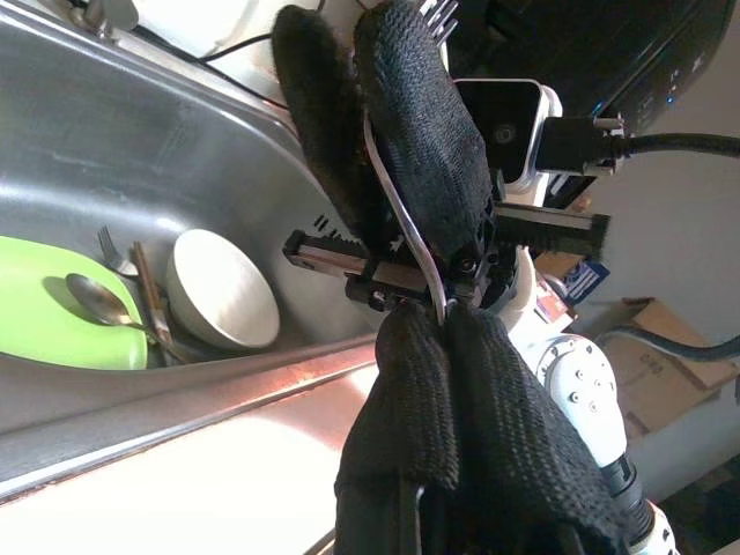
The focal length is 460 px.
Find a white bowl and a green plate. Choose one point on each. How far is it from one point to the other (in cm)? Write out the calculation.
White bowl: pixel (223, 290), depth ~ 56.3 cm
Green plate: pixel (52, 318), depth ~ 39.0 cm
Difference across the image ~ 9.2 cm
Depth difference = 56.3 - 39.0 = 17.3 cm
Straight-line distance = sqrt(difference across the image**2 + depth difference**2) = sqrt(9.2**2 + 17.3**2) = 19.6 cm
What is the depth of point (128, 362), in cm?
41.9
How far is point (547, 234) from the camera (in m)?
0.141
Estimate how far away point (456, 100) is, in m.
0.094
